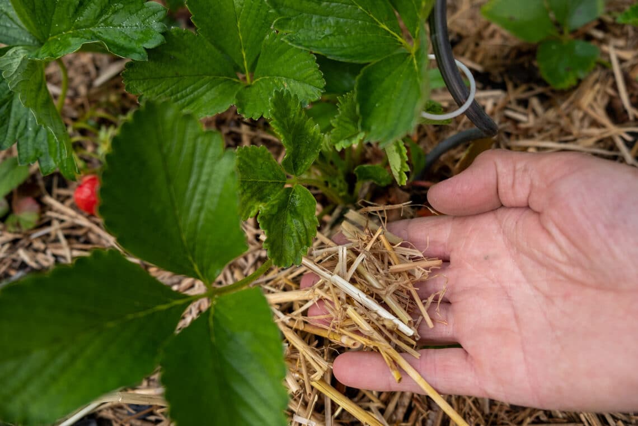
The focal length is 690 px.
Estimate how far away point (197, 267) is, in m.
0.24
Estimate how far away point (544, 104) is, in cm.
36.3
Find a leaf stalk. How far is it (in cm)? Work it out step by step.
Position in the image: (64, 85)
Edge pixels: (60, 113), (61, 58)
Size in pixels = √((61 - 60)² + (113 - 58)²) = 55 px
Actual size ≈ 2.5 cm
Depth = focal length × actual size / size in pixels = 690 × 2.5 / 55 = 31.4 cm
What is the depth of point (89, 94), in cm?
38.5
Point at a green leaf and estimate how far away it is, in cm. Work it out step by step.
Position in the image: (219, 78)
Edge pixels: (123, 73), (323, 80)
Size in pixels = √((323 - 123)² + (80 - 73)²) = 200 px
Actual size ≈ 7.8 cm
Depth = focal length × actual size / size in pixels = 690 × 7.8 / 200 = 26.9 cm
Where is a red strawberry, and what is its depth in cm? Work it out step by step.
Position in the image: (87, 193)
Edge pixels: (85, 211), (90, 174)
Size in pixels = √((90 - 85)² + (211 - 174)²) = 37 px
Actual size ≈ 1.8 cm
Depth = focal length × actual size / size in pixels = 690 × 1.8 / 37 = 33.6 cm
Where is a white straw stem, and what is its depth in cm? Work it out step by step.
Position in the image: (357, 294)
Edge pixels: (302, 259), (413, 333)
Size in pixels = √((413 - 302)² + (333 - 259)²) = 133 px
Actual size ≈ 5.4 cm
Depth = focal length × actual size / size in pixels = 690 × 5.4 / 133 = 28.0 cm
